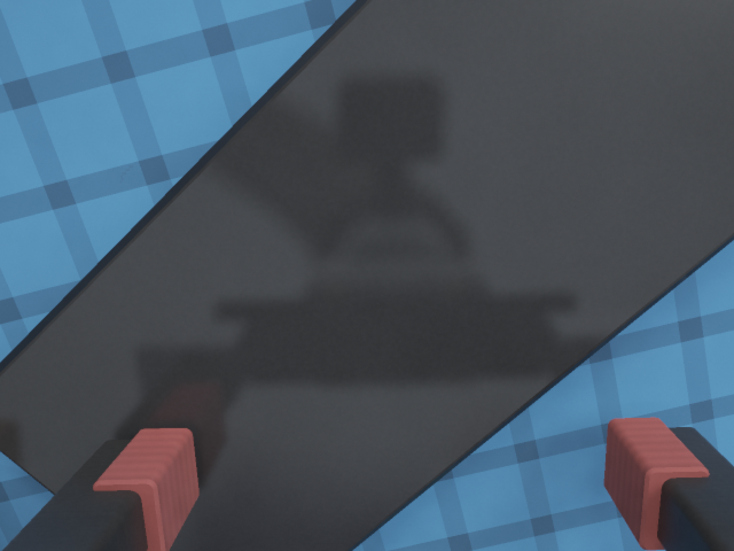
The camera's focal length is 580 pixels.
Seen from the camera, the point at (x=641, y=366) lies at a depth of 11.1 centimeters.
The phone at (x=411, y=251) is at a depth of 9.9 centimeters.
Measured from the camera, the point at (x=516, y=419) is 11.5 centimeters away.
